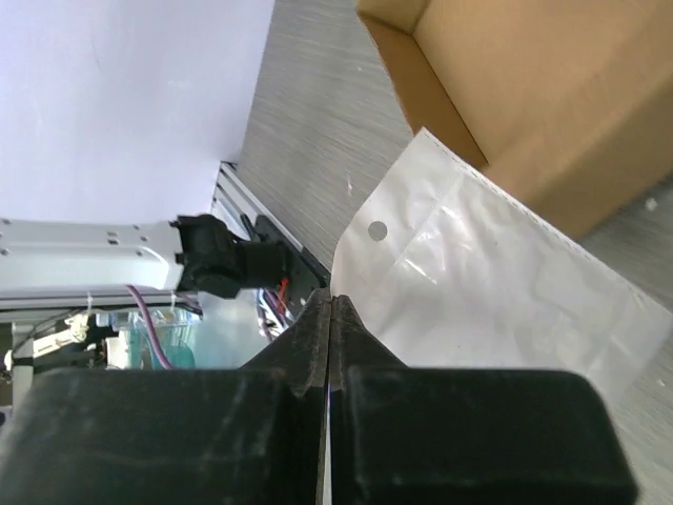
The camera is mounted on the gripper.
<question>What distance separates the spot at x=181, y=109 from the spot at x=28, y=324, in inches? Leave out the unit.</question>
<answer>17.6</answer>
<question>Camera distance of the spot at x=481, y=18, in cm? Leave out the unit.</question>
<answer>31.3</answer>
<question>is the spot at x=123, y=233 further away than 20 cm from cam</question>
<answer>Yep.</answer>
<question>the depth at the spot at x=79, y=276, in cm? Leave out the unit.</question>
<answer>39.7</answer>
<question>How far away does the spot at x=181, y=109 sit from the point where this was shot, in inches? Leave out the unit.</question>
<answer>27.2</answer>
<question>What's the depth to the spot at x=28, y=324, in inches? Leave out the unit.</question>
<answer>27.2</answer>
